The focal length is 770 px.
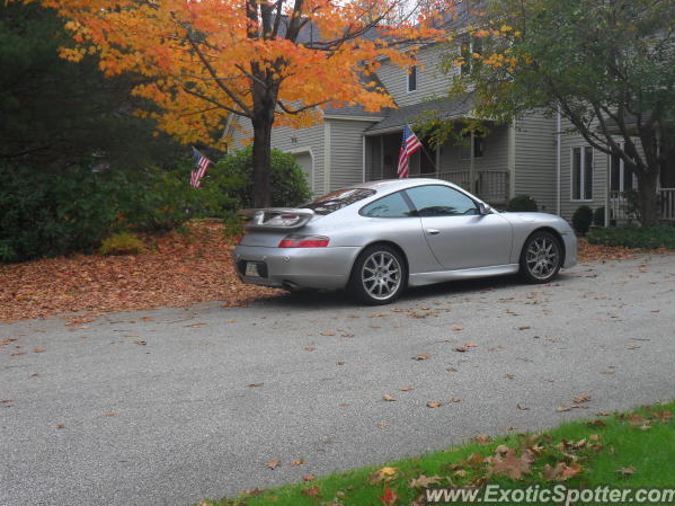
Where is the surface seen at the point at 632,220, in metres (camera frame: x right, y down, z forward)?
(8.46, -0.94, 22.19)

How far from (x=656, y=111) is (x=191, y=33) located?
9.60 m

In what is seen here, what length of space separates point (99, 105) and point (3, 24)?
2764 mm

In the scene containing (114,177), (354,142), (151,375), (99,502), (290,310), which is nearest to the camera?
(99,502)

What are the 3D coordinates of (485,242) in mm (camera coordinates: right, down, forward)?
(1984, -136, 10403)

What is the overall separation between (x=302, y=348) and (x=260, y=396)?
1.59 meters

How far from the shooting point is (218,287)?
11909 millimetres

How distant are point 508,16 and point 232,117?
1681 cm

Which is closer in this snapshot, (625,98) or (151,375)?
(151,375)

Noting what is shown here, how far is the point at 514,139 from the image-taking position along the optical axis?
82.8 feet

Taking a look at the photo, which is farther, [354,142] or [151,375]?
[354,142]

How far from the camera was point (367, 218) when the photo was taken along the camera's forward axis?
9721 millimetres

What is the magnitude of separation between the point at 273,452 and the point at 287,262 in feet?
15.9

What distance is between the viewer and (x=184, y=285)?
39.9 ft

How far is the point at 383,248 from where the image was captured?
964 cm

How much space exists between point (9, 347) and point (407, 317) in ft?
13.9

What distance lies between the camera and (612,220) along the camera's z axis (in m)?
22.9

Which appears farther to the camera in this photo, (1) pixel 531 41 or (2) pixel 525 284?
(1) pixel 531 41

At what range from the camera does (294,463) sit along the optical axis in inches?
169

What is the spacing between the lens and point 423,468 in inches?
148

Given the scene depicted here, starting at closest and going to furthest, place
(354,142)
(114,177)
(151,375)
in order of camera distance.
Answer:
(151,375), (114,177), (354,142)

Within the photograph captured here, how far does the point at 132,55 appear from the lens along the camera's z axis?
43.3 ft

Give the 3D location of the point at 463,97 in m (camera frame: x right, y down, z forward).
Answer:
(3.59, -4.42, 22.03)
